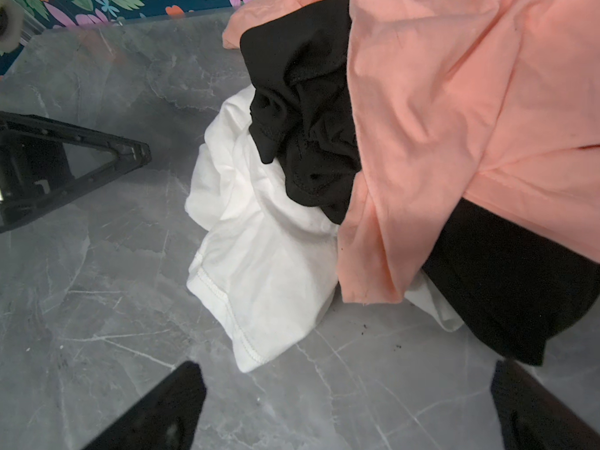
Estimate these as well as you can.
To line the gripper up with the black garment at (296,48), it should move 3 cm to the left and 9 cm up.
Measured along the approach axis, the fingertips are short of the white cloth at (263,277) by 10 cm.
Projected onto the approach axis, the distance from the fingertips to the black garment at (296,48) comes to 13 cm.
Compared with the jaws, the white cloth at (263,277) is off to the left.
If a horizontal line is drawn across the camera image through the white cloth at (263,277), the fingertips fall below it.
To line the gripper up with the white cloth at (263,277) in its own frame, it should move 5 cm to the left and 5 cm down.
